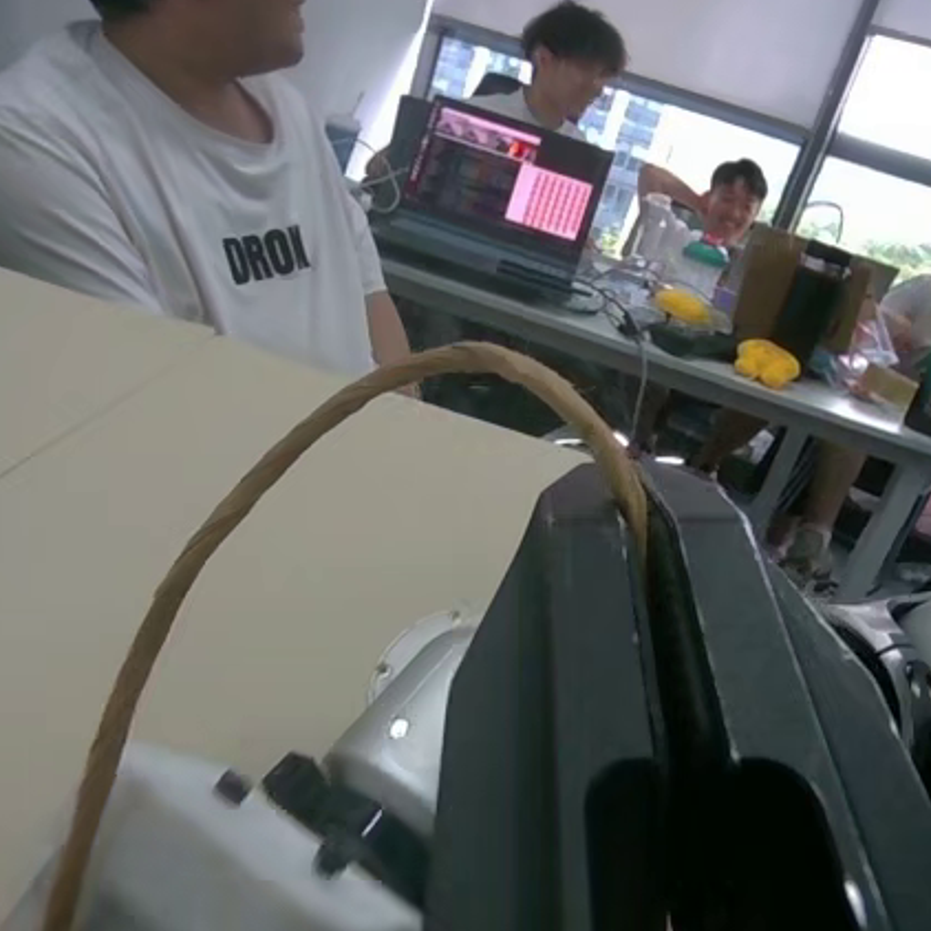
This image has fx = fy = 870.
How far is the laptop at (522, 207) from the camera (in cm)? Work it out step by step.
True span ≈ 30.3 cm
Opposite edges: (410, 172), (588, 229)
Span in the image = √((588 − 410)² + (229 − 172)²) = 187 px
Depth = focal length × true span ÷ span in the image = 870 × 30.3 ÷ 187 = 141.0 cm
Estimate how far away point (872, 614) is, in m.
0.33
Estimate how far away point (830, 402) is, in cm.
132.4
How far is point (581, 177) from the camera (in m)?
1.35
